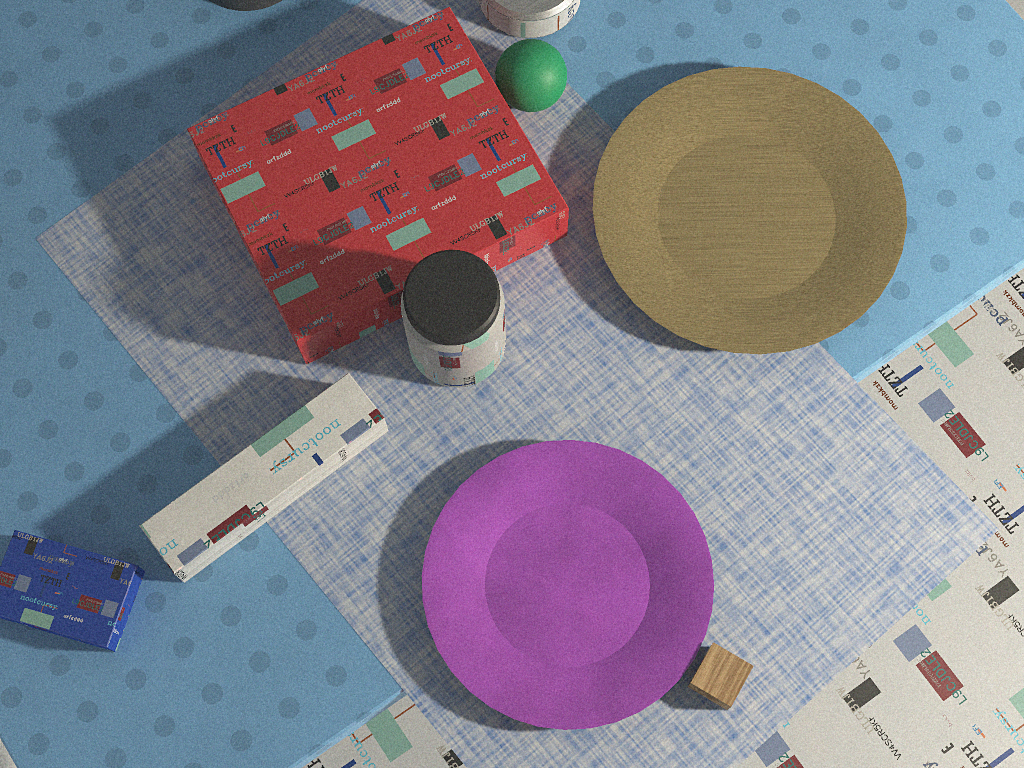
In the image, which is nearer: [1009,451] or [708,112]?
[708,112]

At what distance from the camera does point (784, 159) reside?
3.947ft

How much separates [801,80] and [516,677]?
1.695 ft

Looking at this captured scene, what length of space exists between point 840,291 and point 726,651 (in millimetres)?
291

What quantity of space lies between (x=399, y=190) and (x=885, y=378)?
2.931 feet

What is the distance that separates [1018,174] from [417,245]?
47.9 cm

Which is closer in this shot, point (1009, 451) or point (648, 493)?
point (648, 493)

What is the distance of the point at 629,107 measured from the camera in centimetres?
122.3

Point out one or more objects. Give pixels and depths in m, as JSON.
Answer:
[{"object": "plate", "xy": [749, 210], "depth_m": 1.190}]

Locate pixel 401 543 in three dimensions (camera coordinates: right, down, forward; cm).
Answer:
(-8.1, 11.7, 111.5)

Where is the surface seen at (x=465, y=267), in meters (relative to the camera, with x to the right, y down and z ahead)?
(-0.033, -0.082, 1.068)

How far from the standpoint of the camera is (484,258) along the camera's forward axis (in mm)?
1145

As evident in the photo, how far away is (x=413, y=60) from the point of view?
117.8 cm

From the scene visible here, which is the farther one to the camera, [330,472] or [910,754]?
[910,754]

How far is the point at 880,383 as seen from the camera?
184.3cm

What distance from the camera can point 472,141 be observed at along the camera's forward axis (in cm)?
115.6

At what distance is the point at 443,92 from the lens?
1169 millimetres

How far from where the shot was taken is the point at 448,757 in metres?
1.713
